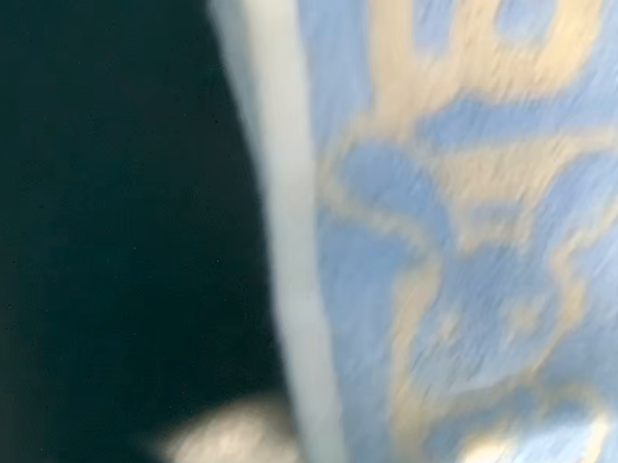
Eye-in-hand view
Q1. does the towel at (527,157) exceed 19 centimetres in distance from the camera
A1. no

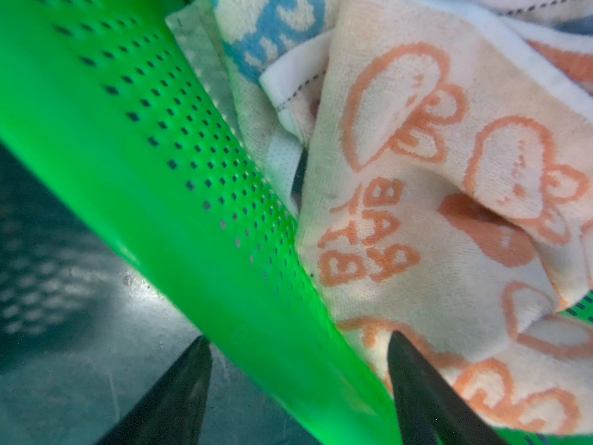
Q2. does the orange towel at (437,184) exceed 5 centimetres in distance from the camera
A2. yes

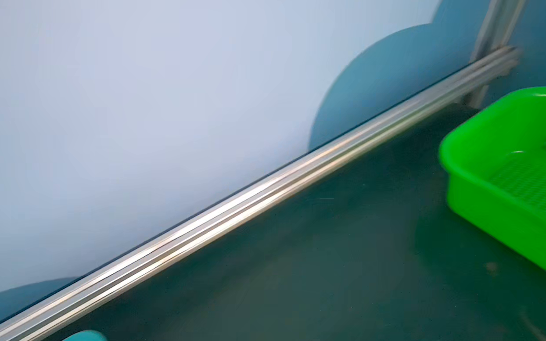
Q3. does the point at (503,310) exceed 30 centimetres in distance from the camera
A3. yes

